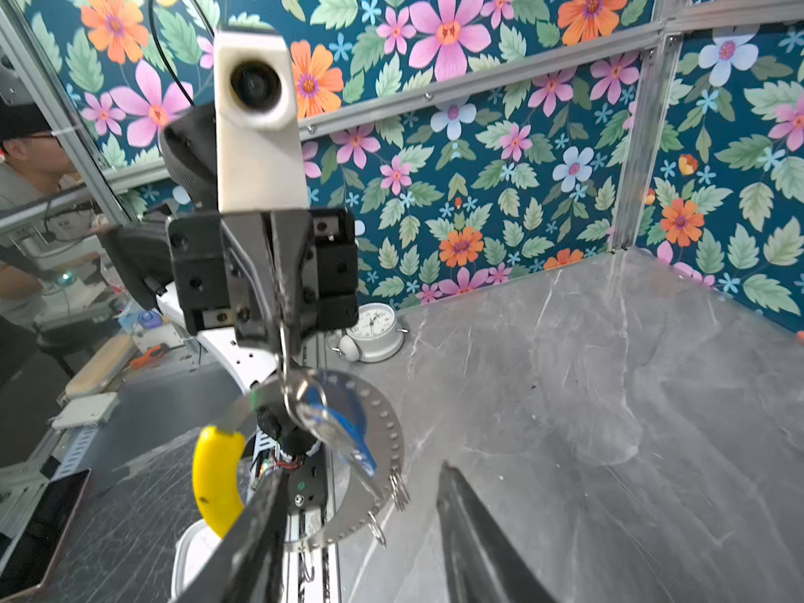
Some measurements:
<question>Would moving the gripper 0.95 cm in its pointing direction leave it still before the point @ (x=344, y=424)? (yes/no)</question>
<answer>Yes.</answer>
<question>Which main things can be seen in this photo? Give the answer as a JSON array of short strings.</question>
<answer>["robot arm with a gripper", "round metal ring with holes", "small white dial", "floral wall covering", "metal frame", "grey marbled tabletop", "person at the left edge"]</answer>
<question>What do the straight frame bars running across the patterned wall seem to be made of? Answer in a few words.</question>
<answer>Silvery metal, probably aluminium</answer>
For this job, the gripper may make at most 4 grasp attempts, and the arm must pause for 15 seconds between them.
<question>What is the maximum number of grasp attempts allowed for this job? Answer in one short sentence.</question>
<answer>The gripper may make at most 4 grasp attempts.</answer>
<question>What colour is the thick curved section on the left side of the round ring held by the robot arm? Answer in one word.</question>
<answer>Yellow</answer>
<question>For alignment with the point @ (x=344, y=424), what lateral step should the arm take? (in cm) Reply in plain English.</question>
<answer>My estimate is 0.4 cm to the left.</answer>
